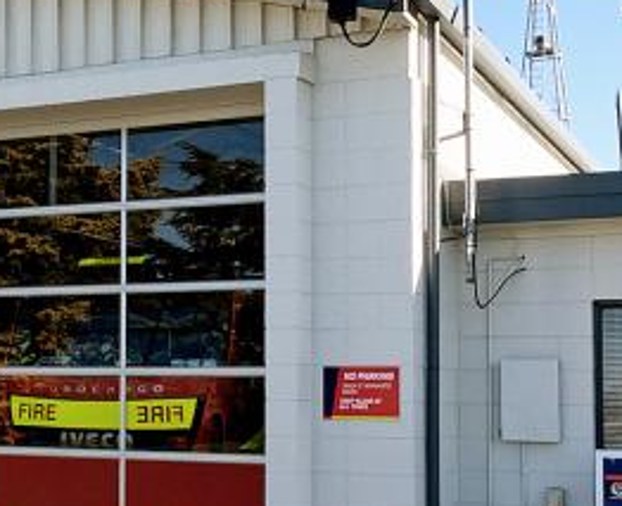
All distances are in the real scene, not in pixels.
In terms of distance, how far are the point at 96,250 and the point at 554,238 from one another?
3348mm

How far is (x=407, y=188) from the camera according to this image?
7550mm

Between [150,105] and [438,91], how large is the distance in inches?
81.8

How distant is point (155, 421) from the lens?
27.9 ft

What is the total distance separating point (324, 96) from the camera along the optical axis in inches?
310

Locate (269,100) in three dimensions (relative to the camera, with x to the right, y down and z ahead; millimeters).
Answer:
(-273, -994, 7793)

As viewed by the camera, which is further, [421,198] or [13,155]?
[13,155]

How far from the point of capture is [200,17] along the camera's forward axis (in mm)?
8185

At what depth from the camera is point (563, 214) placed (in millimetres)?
7792

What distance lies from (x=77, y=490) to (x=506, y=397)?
3241 mm

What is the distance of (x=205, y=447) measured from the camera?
8.31 m

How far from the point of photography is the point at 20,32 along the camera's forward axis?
8765 mm

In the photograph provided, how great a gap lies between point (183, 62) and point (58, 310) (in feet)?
7.16

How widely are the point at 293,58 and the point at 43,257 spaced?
8.75 feet

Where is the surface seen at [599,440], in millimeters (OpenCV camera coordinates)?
(1890, 1230, 7789)

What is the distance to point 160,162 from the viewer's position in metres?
8.67

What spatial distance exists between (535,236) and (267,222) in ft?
6.00

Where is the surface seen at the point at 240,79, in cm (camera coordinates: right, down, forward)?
(-47, -115, 791)

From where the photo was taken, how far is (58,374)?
8889mm
